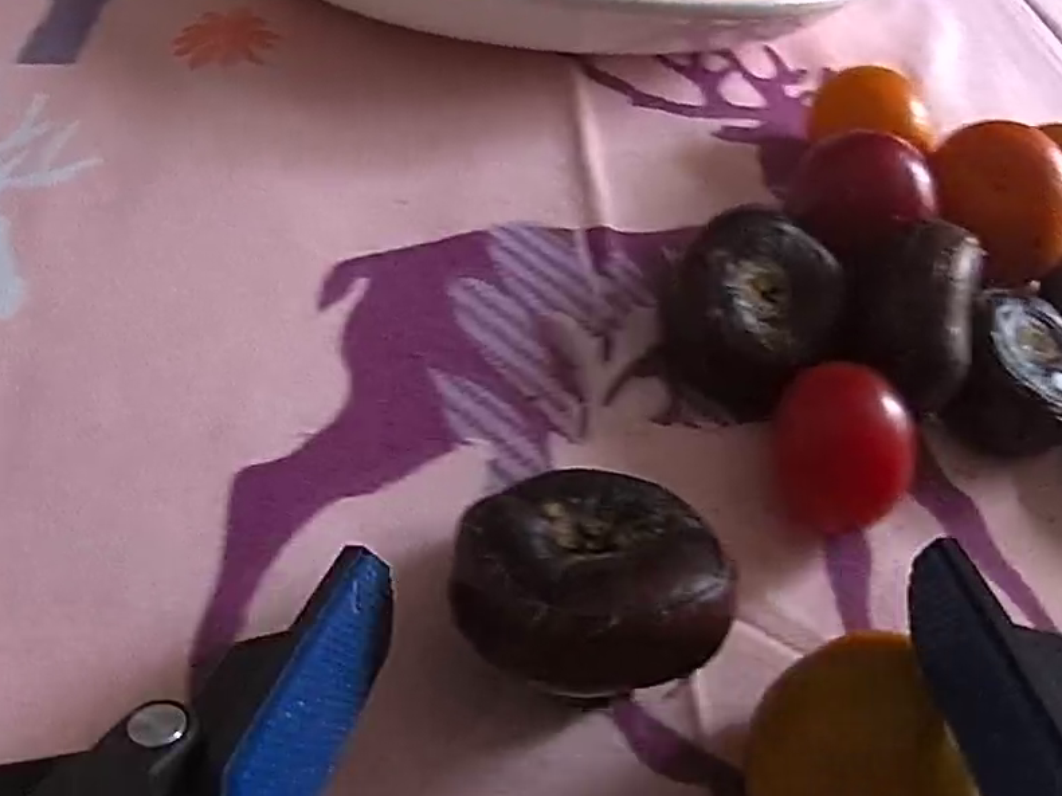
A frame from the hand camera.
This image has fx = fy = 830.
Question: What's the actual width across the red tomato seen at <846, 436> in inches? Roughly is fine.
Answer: Best guess: 1 in.

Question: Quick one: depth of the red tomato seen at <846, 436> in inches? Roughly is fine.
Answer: Maybe 6 in.

